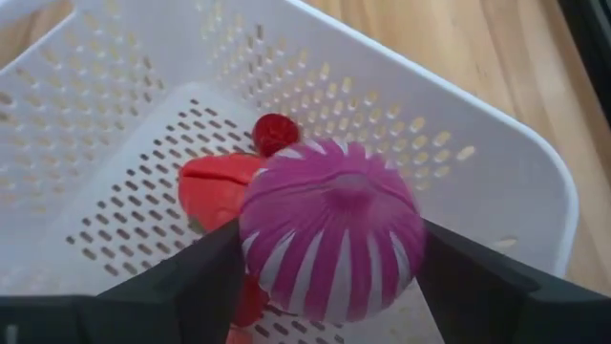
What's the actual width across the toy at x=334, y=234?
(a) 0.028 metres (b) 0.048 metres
b
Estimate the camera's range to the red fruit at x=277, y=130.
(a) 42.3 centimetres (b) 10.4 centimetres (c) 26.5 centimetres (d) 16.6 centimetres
d
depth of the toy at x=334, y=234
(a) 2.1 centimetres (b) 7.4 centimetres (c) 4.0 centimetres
b
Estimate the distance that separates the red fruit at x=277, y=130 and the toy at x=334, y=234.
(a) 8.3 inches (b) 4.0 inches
b
